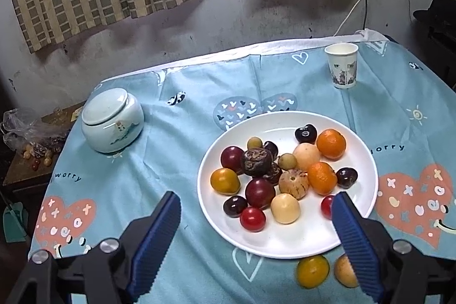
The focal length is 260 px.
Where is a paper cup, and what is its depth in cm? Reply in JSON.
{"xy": [342, 56], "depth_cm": 48.1}
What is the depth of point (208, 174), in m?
0.375
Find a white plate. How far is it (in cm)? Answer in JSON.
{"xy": [312, 235], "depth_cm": 30.6}
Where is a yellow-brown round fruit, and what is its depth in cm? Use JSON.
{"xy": [307, 153], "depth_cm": 37.1}
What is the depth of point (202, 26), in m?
1.078
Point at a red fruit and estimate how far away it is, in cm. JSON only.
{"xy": [253, 219], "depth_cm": 30.8}
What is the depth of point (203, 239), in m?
0.318
